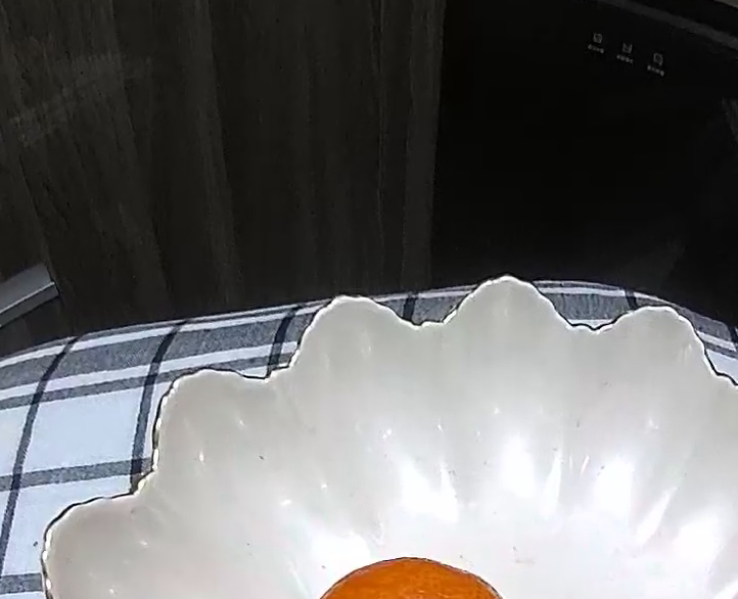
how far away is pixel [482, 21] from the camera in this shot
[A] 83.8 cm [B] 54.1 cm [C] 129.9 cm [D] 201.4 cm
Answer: B
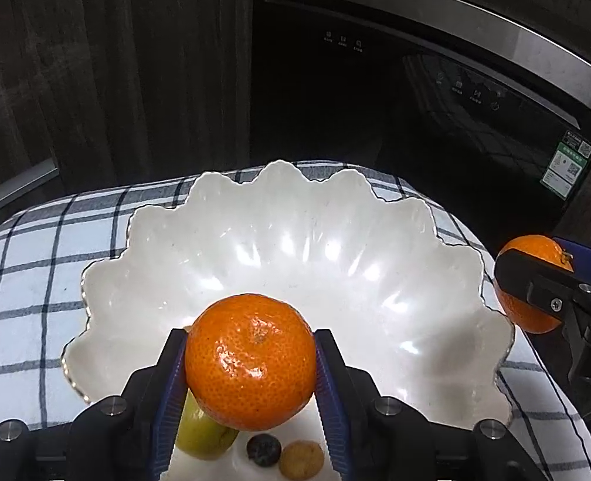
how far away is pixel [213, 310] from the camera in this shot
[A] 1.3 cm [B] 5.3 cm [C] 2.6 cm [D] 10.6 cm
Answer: D
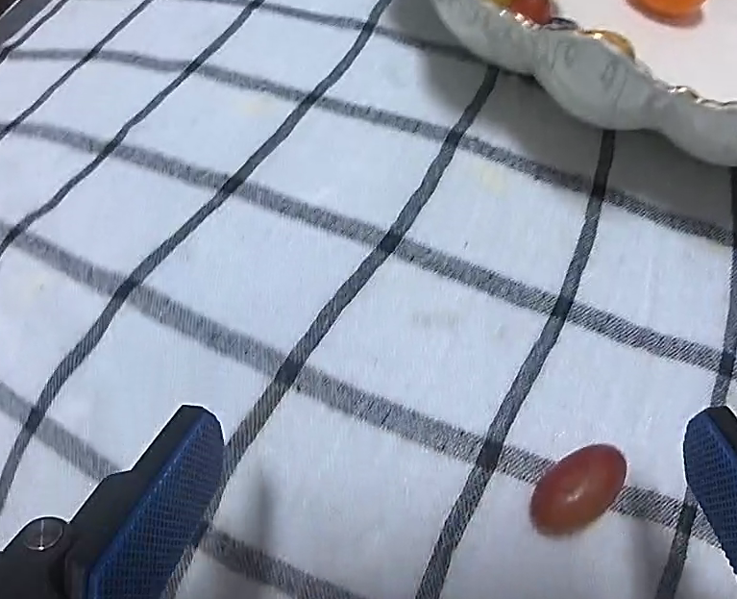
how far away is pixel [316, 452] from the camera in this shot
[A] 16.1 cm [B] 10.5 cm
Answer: A
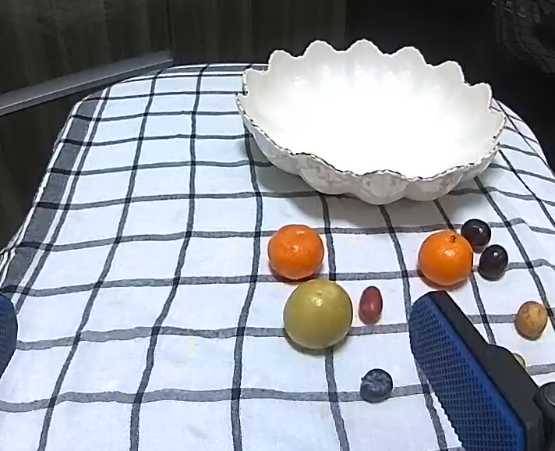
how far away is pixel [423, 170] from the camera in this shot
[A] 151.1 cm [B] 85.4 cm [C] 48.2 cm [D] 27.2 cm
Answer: C
